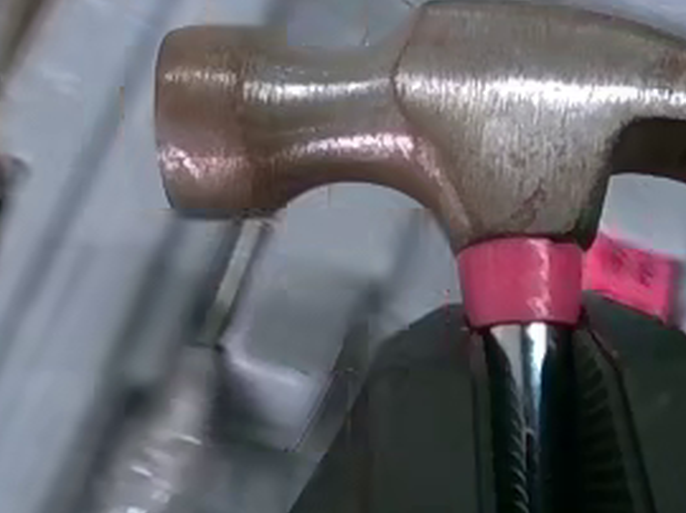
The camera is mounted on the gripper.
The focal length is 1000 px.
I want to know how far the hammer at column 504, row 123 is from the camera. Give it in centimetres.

9.2 cm

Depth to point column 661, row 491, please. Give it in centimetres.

6.4 cm

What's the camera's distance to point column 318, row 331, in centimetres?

15.2 cm

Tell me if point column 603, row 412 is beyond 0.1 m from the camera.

No

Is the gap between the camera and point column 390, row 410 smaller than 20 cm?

Yes

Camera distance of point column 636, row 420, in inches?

2.8 in

